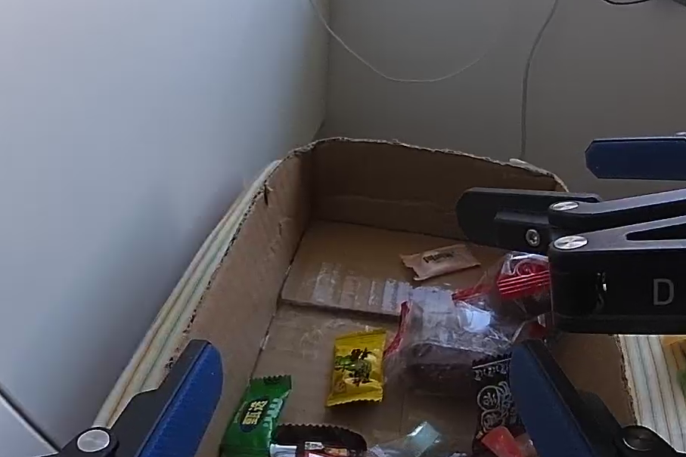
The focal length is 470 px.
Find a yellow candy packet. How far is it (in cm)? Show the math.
Location: (356, 368)
Edges: (332, 366), (384, 370)
Span in the image = √((384 − 332)² + (370 − 366)²) = 52 px
Actual span ≈ 2.5 cm
Distance = focal length × actual span ÷ span in the image = 470 × 2.5 ÷ 52 = 22.6 cm
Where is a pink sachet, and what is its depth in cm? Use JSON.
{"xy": [440, 259], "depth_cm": 28.7}
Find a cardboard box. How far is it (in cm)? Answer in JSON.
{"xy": [240, 279], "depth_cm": 21.4}
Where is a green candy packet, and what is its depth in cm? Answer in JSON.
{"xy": [258, 417], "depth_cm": 19.1}
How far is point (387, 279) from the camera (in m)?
0.28
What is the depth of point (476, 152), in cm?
71.0
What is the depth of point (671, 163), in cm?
16.5
